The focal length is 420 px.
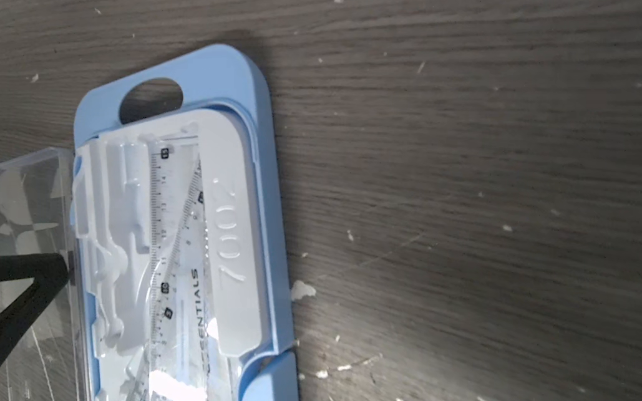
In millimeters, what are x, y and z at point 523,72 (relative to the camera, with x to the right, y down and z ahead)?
(54, -34, 132)

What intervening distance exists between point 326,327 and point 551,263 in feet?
0.231

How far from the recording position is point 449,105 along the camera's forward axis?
139 millimetres

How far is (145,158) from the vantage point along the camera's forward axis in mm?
161

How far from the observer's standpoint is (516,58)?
132 millimetres

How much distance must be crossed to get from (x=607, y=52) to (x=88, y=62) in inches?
8.15

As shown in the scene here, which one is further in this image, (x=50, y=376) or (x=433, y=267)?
(x=50, y=376)

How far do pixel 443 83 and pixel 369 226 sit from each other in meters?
0.048

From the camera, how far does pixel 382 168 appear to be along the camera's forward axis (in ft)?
0.482

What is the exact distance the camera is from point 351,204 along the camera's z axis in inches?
5.97

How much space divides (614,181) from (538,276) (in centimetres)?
2.9

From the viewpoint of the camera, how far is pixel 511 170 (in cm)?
13.4

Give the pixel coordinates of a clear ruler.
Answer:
(166, 263)

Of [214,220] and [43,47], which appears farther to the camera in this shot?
[43,47]

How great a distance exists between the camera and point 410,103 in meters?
0.143

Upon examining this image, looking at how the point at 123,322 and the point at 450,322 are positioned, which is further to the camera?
the point at 123,322

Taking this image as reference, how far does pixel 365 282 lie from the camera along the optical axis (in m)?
0.151

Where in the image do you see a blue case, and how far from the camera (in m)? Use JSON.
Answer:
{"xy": [265, 195], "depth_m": 0.149}

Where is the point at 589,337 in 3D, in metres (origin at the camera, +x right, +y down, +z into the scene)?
(0.068, 0.033, 0.131)
